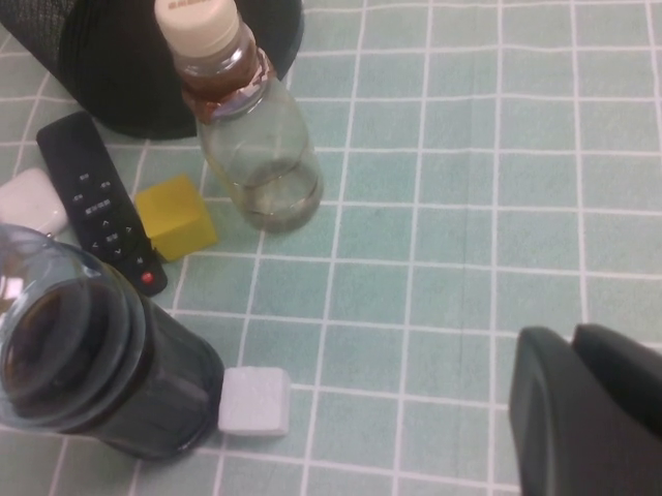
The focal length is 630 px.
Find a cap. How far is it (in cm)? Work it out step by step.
Position in the image: (199, 28)
Endpoints: (160, 28), (238, 28)
Apparent size = 238 - 160 = 78 px
Physical size ~ 3.2 cm
Depth = focal length * physical size / apparent size = 630 * 3.2 / 78 = 25.8 cm
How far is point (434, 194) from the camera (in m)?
0.401
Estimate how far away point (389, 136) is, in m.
0.424
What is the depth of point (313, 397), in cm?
36.3
